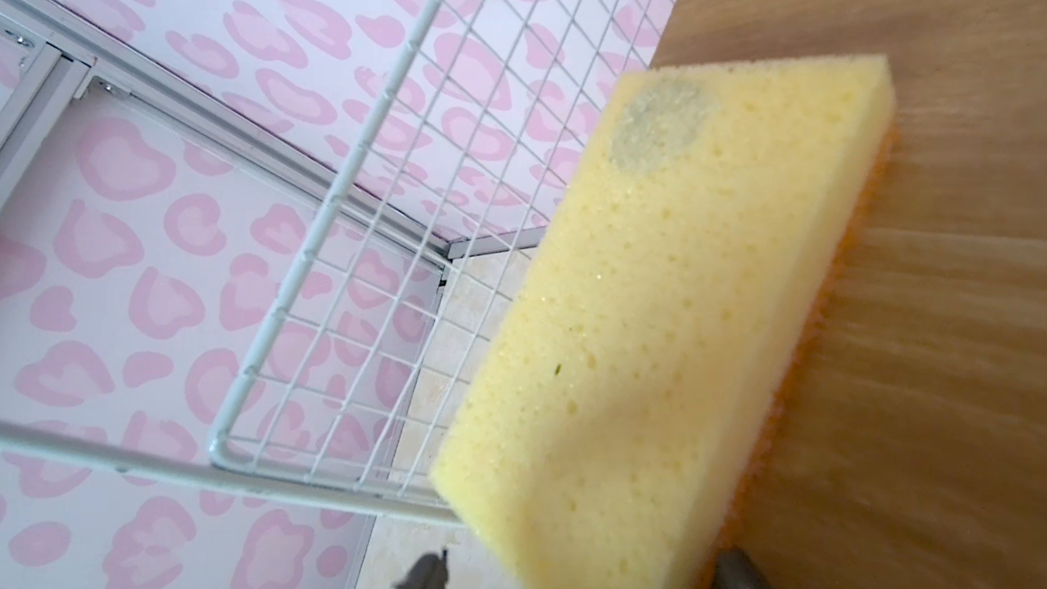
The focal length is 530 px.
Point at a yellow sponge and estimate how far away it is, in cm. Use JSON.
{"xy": [668, 332], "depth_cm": 10.1}
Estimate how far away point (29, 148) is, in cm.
42.4
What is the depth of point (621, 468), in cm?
9.6
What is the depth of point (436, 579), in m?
0.088
